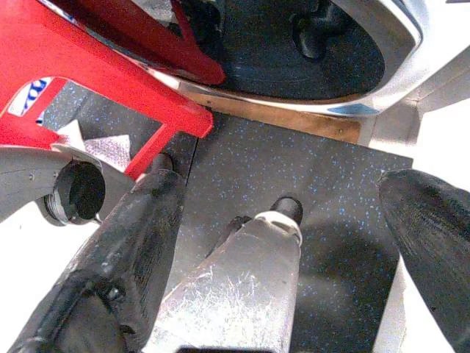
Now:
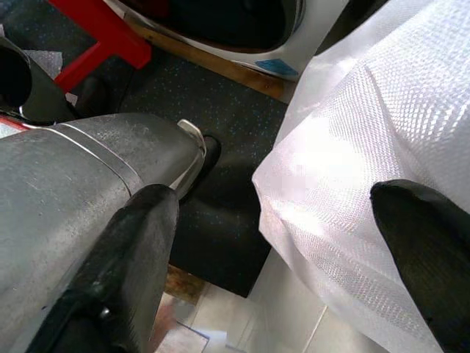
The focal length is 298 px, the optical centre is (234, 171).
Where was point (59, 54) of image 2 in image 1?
[127, 136]
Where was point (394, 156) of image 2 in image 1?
out of view
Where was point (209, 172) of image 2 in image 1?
hidden
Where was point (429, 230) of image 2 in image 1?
on the gripper
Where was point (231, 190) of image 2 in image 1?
[321, 255]
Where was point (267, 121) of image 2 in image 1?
[351, 171]
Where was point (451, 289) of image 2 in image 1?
on the gripper
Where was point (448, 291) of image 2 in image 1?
on the gripper
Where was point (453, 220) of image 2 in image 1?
on the gripper
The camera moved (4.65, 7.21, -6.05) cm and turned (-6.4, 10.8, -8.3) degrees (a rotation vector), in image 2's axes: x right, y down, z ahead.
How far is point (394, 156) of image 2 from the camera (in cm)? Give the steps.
In image 1: out of view, so can't triangulate
Depth by eye ≈ 10.5 cm
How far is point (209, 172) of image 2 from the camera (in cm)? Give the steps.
In image 1: hidden, so can't triangulate
Depth by eye ≈ 70.7 cm
